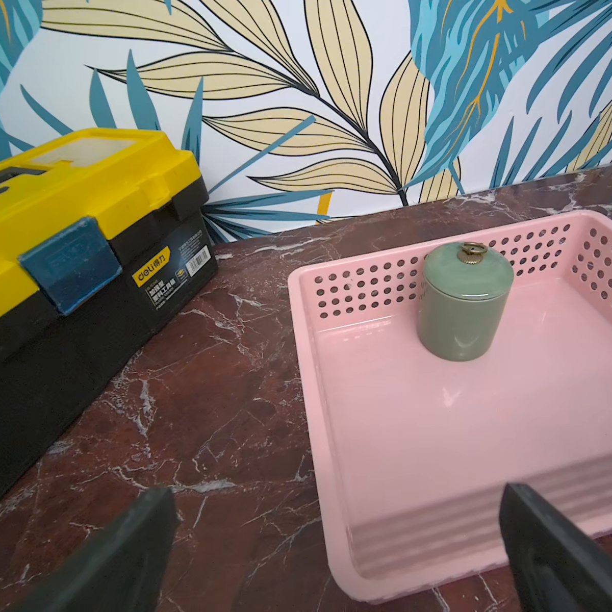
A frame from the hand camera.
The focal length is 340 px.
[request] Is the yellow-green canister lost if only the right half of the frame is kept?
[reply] No.
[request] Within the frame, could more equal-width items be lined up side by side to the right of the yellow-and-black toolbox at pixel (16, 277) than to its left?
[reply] Yes.
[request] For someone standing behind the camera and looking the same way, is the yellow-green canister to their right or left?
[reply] Right.
